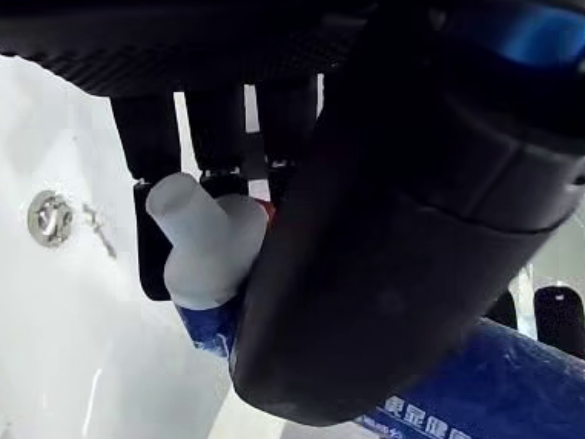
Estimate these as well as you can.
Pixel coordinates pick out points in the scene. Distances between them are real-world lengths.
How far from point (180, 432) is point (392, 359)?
around 0.437m
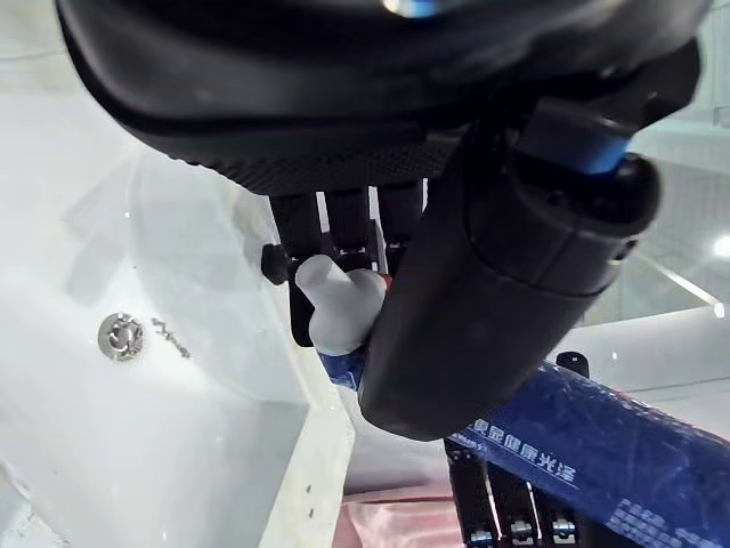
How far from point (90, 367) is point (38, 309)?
around 0.077m
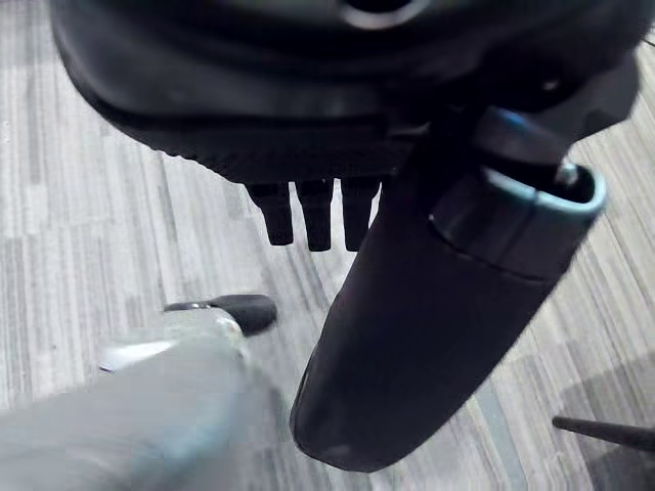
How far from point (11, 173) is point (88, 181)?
around 0.142m
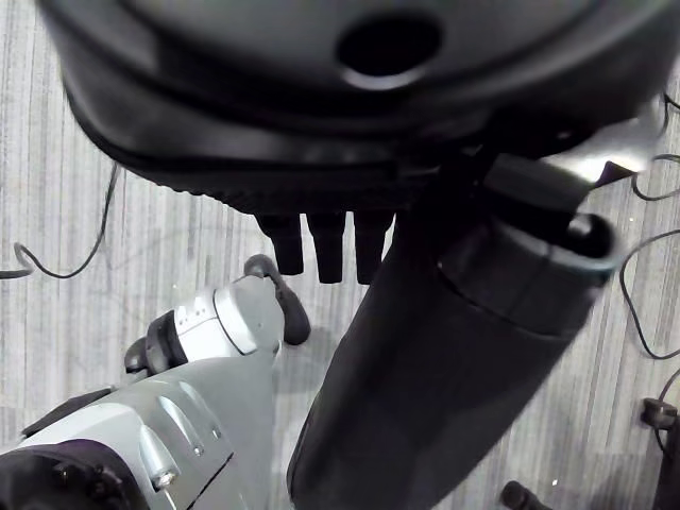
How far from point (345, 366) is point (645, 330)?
around 0.882m
